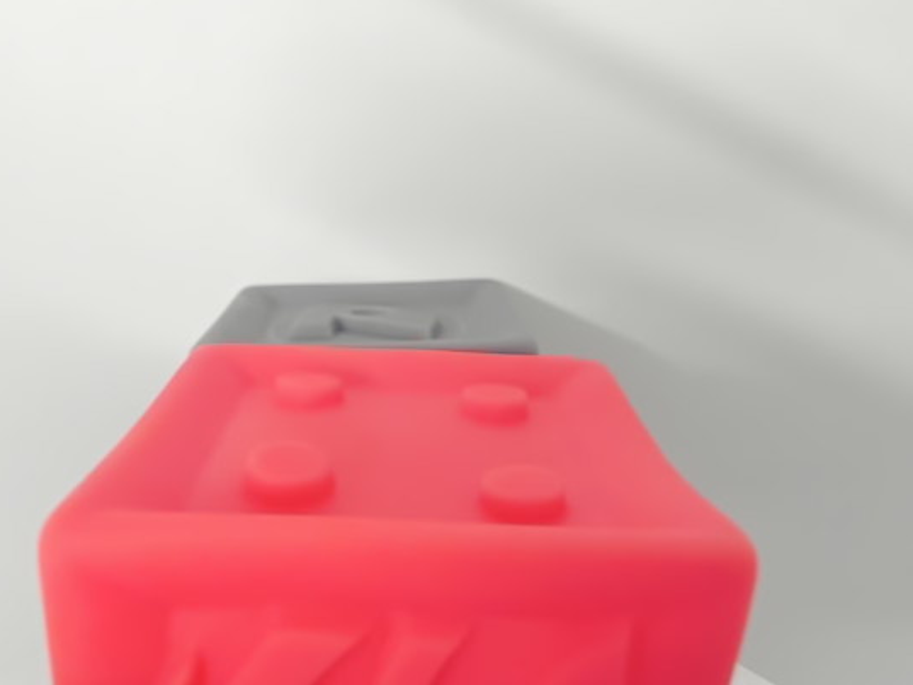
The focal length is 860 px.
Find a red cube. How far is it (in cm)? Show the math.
Position in the image: (396, 560)
Opposite edges: (41, 562), (755, 562)
Apparent span = 755 - 41 = 714 px
Actual span ≈ 5.6 cm
Depth = focal length · actual span / apparent span = 860 · 5.6 / 714 = 6.7 cm
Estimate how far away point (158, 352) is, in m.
0.18
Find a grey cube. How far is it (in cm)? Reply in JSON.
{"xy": [396, 318], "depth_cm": 14.9}
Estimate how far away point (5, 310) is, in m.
0.18
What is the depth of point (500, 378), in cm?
10.0
